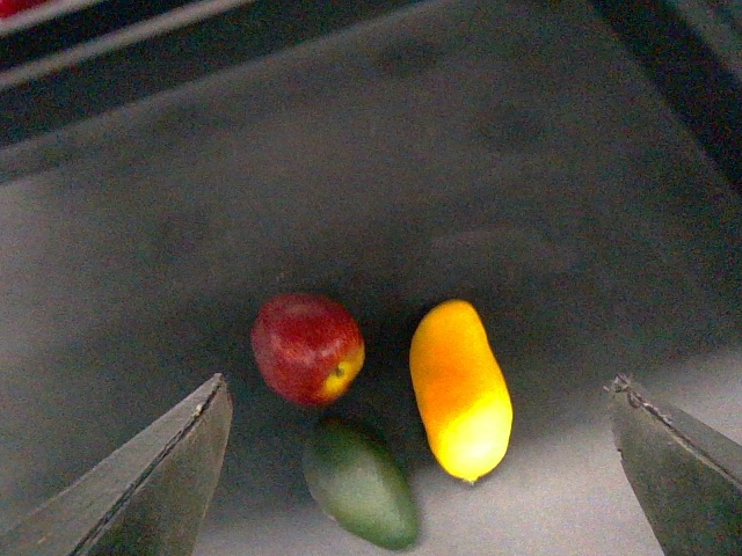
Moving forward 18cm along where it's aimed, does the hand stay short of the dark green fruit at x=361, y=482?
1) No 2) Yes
1) No
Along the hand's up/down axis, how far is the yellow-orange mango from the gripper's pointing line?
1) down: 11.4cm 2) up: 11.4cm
1) down: 11.4cm
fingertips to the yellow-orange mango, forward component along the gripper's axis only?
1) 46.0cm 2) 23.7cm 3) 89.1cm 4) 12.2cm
4) 12.2cm
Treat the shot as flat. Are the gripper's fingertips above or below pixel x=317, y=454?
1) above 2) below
1) above
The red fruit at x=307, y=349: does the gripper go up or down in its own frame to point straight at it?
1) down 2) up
1) down
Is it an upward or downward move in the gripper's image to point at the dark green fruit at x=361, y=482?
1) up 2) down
2) down
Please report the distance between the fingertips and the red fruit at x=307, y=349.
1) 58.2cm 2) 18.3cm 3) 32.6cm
2) 18.3cm
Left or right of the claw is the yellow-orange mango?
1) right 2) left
1) right
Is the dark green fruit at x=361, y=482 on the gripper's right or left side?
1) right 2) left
2) left
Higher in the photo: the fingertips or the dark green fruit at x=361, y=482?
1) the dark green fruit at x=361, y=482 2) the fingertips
2) the fingertips
